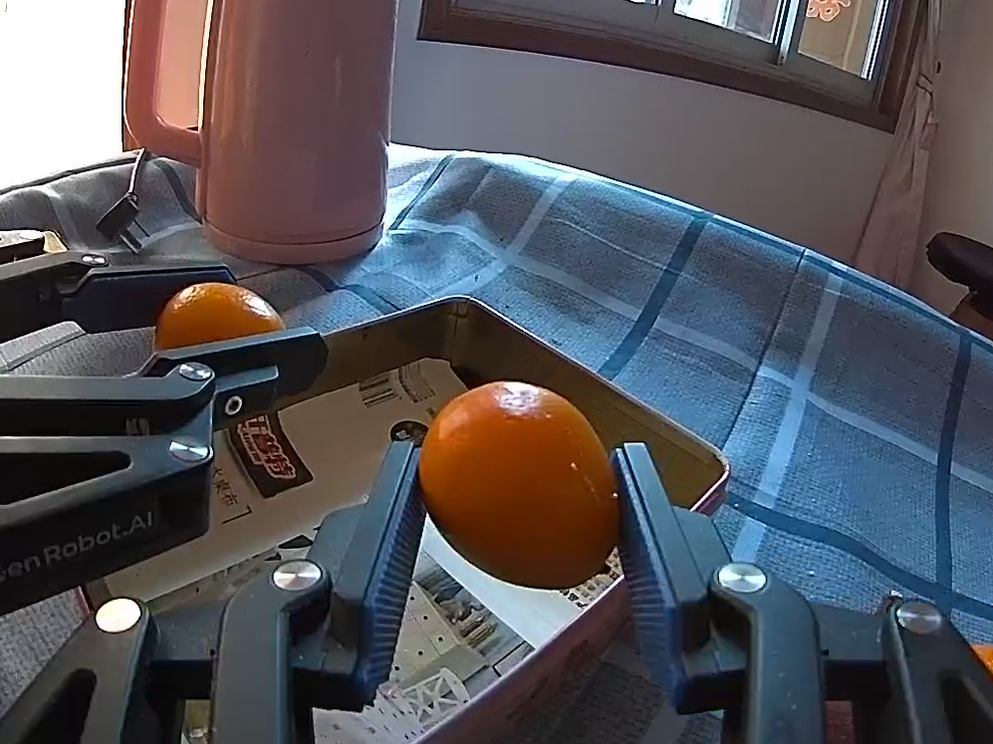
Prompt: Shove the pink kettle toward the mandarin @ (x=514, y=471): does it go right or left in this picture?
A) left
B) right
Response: B

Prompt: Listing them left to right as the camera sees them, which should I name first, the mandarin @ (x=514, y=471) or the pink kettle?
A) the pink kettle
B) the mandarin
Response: A

